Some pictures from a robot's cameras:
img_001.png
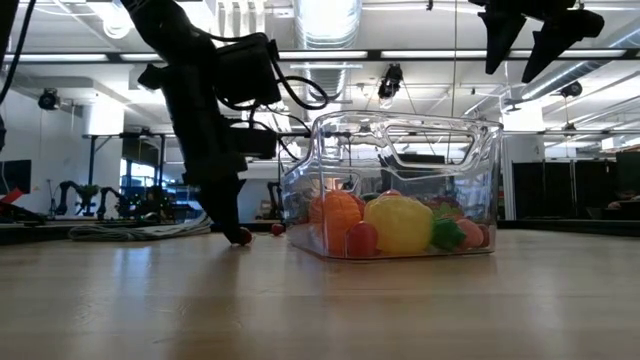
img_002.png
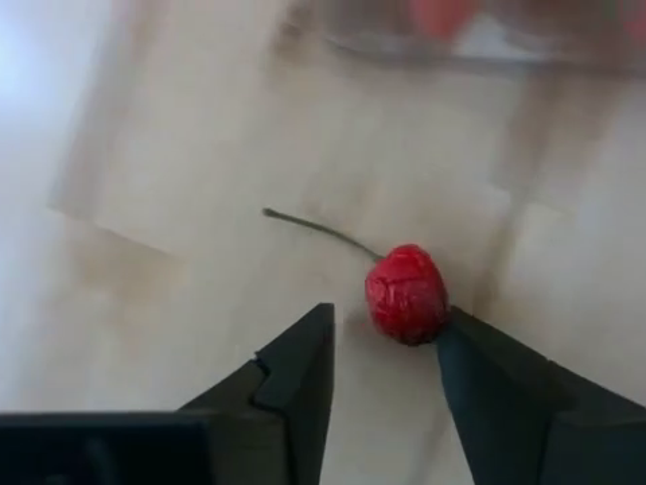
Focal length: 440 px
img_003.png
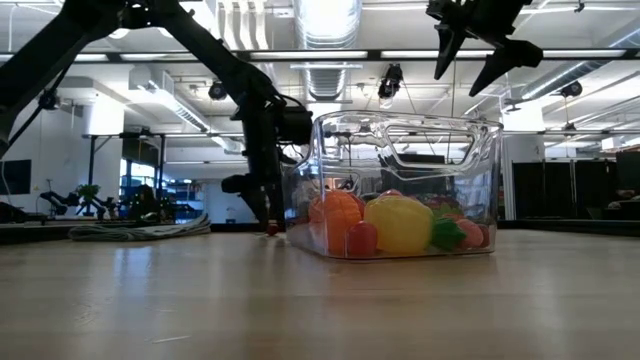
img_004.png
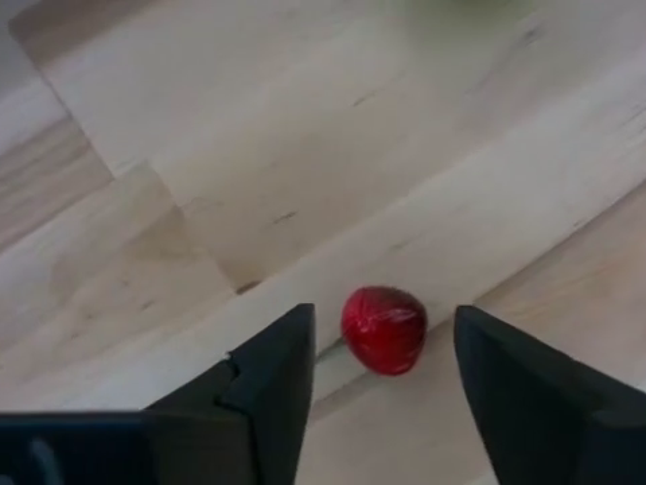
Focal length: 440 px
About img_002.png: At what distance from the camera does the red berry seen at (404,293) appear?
Roughly 9.3 cm.
